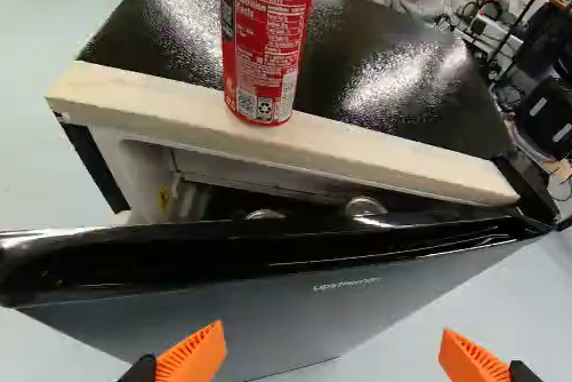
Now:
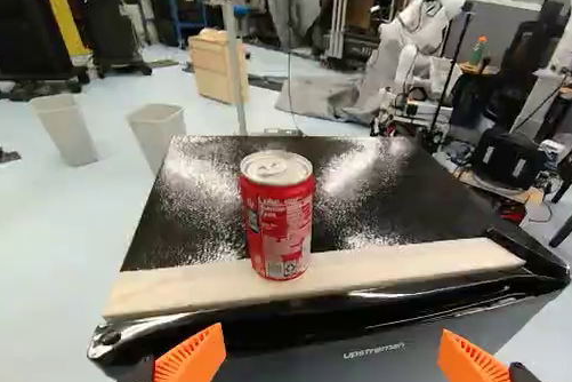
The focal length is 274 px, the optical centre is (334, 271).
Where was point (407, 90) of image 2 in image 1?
[480, 1]
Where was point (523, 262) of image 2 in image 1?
[517, 197]
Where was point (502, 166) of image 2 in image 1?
[546, 127]
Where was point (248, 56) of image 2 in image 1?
out of view
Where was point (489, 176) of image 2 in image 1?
[527, 133]
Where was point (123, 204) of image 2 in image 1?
hidden
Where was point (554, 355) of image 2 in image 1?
[509, 324]
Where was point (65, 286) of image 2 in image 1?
[48, 119]
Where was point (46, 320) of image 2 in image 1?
[25, 150]
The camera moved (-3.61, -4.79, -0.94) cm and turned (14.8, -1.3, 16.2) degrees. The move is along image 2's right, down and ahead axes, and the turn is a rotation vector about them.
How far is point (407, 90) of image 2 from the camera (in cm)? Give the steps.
Match in image 1: (480, 1)
Lens distortion: too large to triangulate
Depth ≈ 215.6 cm
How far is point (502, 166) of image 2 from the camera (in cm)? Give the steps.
Match in image 1: (546, 127)
Lens distortion: small
With the camera's turn undone = (546, 127) rotated by (-14.8, 1.3, -16.2) degrees = (496, 159)
Shift in y = 159 - 166 = -7 px, too small to triangulate
Depth ≈ 141.2 cm
